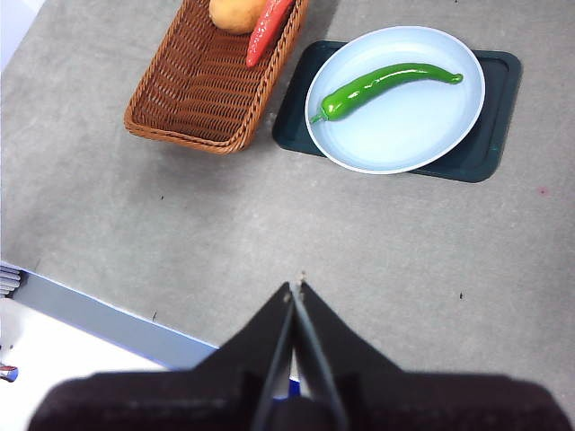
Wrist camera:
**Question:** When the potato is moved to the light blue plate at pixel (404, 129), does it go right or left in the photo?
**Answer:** Right.

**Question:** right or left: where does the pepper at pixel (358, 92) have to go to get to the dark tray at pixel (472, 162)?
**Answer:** Right.

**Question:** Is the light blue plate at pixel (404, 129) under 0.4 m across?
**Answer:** Yep.

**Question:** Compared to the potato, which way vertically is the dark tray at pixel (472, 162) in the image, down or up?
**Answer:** Down.

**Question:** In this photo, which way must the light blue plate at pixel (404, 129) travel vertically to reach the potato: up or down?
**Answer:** Up.

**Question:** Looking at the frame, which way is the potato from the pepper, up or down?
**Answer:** Up.

